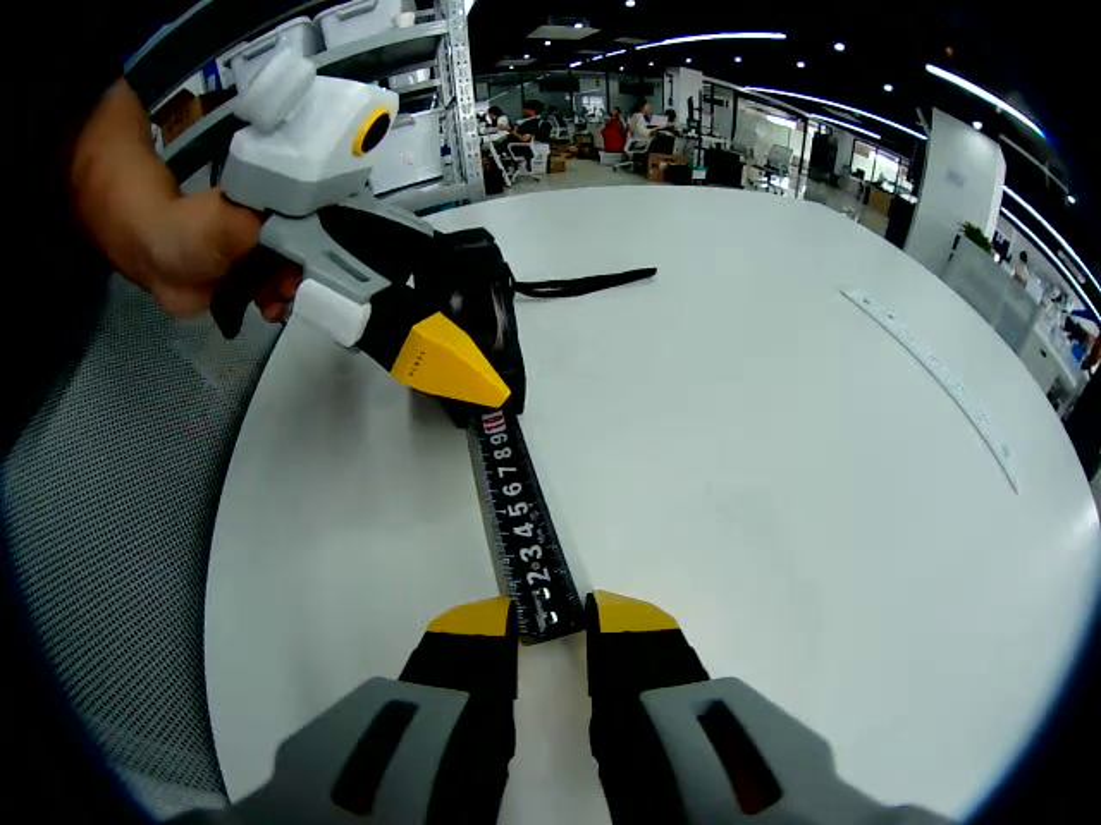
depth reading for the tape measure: 0.12m.
